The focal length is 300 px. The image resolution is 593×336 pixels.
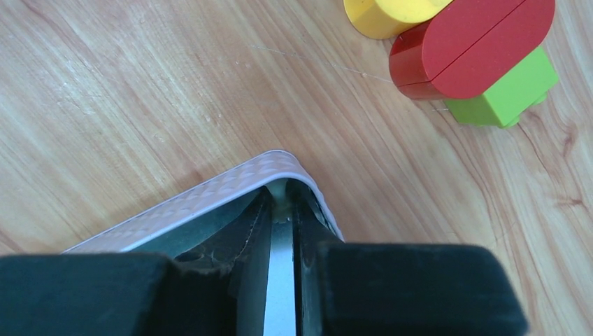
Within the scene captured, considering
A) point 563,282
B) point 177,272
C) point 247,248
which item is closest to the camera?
point 177,272

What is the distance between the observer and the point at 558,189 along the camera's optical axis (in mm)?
178

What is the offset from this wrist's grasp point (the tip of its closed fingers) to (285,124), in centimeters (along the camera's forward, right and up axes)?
(0.2, 0.2, 3.9)

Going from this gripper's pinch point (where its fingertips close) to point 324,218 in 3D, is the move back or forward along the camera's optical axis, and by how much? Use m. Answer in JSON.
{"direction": "back", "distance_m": 0.031}

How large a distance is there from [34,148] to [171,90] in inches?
2.72

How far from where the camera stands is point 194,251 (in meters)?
0.079

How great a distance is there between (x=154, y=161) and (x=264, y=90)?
64 mm

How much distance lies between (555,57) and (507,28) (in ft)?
0.221

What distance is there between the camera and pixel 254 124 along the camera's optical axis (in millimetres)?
149

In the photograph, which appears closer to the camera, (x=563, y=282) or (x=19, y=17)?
(x=19, y=17)

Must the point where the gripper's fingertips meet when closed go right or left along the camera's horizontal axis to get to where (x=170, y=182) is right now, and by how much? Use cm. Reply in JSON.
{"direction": "left", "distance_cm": 5.5}

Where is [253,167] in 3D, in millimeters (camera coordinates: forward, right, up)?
(137, -18, -1)

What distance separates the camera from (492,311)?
30 millimetres

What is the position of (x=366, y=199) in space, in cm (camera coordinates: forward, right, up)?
(16.4, 4.0, -1.8)

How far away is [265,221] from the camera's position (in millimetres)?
122

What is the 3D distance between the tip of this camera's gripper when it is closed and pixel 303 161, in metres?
0.024

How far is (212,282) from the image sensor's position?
0.165 feet

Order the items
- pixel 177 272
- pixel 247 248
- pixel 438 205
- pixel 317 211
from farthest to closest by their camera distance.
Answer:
pixel 438 205, pixel 317 211, pixel 247 248, pixel 177 272

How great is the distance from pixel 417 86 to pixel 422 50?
0.019 metres

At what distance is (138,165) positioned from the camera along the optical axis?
0.479ft

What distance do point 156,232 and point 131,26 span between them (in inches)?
3.66

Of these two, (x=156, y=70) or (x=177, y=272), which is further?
(x=156, y=70)

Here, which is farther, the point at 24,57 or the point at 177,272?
the point at 24,57

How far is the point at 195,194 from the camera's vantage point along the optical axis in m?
0.138

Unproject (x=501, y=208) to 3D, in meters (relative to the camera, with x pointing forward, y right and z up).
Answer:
(0.176, 0.123, -0.025)

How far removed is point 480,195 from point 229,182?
0.143 meters

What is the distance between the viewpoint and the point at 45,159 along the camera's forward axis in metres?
0.140
